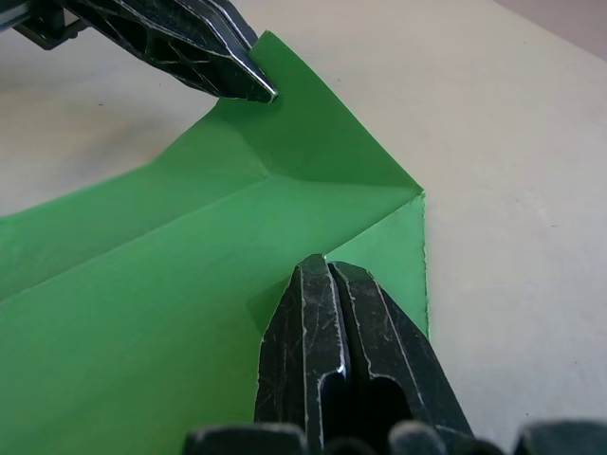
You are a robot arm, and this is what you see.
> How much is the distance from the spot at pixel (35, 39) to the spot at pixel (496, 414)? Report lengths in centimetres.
18 cm
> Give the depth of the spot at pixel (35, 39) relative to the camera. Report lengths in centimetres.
13 cm
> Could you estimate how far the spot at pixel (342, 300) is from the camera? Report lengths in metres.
0.07 m
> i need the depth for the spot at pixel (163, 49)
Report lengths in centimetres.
11 cm
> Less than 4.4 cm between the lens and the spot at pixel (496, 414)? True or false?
false
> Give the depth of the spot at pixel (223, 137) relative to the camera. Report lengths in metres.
0.14 m
